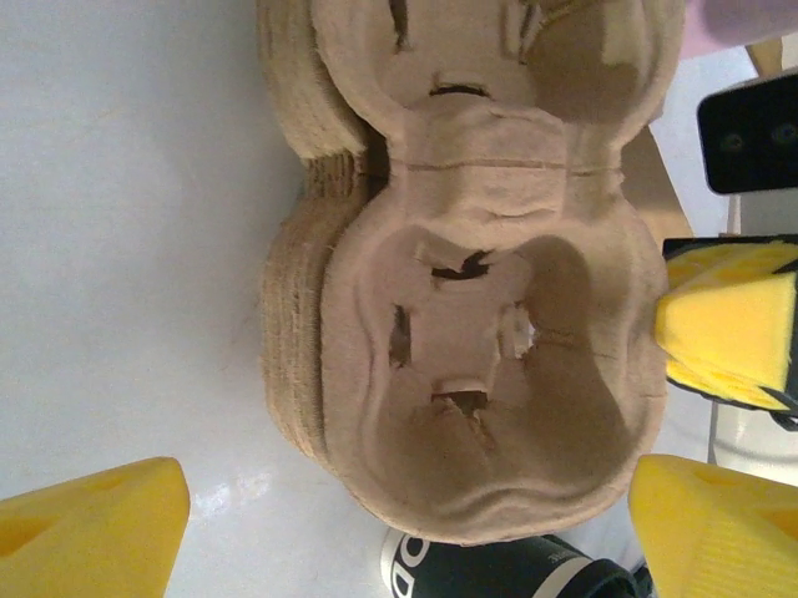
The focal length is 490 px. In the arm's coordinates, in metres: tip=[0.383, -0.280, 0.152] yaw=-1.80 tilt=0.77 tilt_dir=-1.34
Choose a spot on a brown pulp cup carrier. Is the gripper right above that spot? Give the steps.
Brown pulp cup carrier: at (458, 130)
Where the gripper would land: (188, 357)
Error right in the picture ≈ 0.036 m
Error up in the picture ≈ 0.072 m
Picture right, in the arm's axes = (cos(yaw), sin(yaw)) = (cos(-1.80), sin(-1.80)) = (-0.227, -0.974)
Picture up, in the arm's axes = (-sin(yaw), cos(yaw)) = (0.974, -0.227)
Move = error right * picture right + error up * picture up = 0.036 * (-0.227, -0.974) + 0.072 * (0.974, -0.227) = (0.062, -0.051) m
New position = tip + move = (0.383, -0.280) + (0.062, -0.051) = (0.445, -0.331) m
Distance to move = sqrt(0.062^2 + (-0.051)^2) = 0.080 m
Lined up (within 0.02 m)? 0.080 >= 0.02, so no
